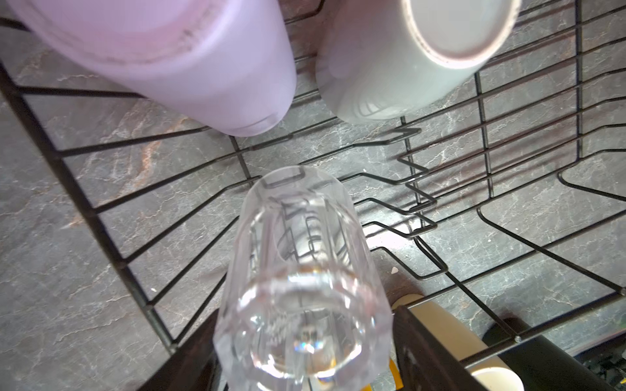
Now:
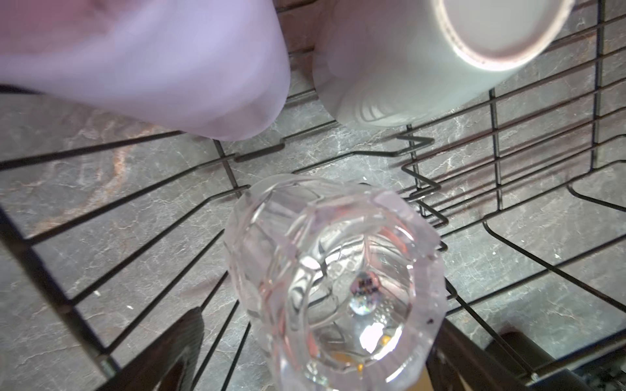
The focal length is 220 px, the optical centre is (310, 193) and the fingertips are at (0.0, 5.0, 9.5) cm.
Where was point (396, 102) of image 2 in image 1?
[388, 97]
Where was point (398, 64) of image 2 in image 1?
[385, 65]
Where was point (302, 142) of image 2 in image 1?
[307, 137]
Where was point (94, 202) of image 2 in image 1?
[124, 194]
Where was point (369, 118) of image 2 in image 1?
[367, 113]
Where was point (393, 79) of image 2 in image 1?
[382, 77]
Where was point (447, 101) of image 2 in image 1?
[427, 95]
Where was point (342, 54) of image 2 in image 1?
[341, 58]
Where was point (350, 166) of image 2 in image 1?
[351, 160]
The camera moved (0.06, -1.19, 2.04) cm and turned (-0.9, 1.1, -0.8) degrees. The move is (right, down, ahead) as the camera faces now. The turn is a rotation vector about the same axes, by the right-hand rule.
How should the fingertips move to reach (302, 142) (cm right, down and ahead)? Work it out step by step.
Match in image 1: (307, 137)
Lens distortion: small
Without the rotation = (307, 137) rotated by (0.9, -1.1, 0.8) degrees = (304, 133)
Disparity in y = 133 - 142 = -9 px, too small to triangulate
Estimated depth ≈ 19.2 cm
Right of the camera ≈ -0.7 cm
Down from the camera ≈ -4.2 cm
From the fingertips = (right, down, depth) - fingertips = (-0.7, -4.2, 19.2) - (0.0, 5.0, 9.5) = (-0.7, -9.2, 9.7) cm
Is that point where the fingertips would close? no
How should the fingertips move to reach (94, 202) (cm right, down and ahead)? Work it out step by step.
Match in image 1: (124, 194)
Lens distortion: small
Without the rotation = (124, 194) rotated by (0.9, -1.1, 0.8) degrees = (117, 188)
Disparity in x = 117 - 94 = 23 px
Pixels from centre = 117 - 310 = -193 px
Depth = (focal length · move right - pixels from centre · move ahead) / disparity = (220 · 0.06 - (-193) · 2.04) / 23 = (13.2 - (-393.72)) / 23 = 406.92 / 23 = 17.7 cm
Right of the camera = (x - centre x) · depth / focal length = (94 - 310) · 17.7 / 220 = -17.4 cm
Down from the camera = (y - centre y) · depth / focal length = (202 - 193) · 17.7 / 220 = 0.7 cm
From the fingertips = (right, down, depth) - fingertips = (-17.4, 0.7, 17.7) - (0.0, 5.0, 9.5) = (-17.4, -4.3, 8.2) cm
Is that point where the fingertips would close? no
